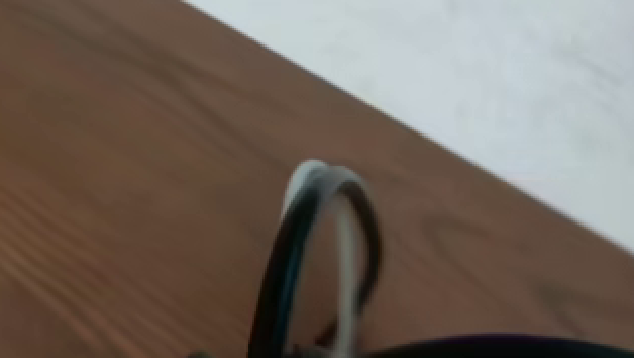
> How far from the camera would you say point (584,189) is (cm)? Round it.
61
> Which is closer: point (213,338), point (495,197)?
point (213,338)
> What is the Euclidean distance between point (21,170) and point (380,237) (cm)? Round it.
29
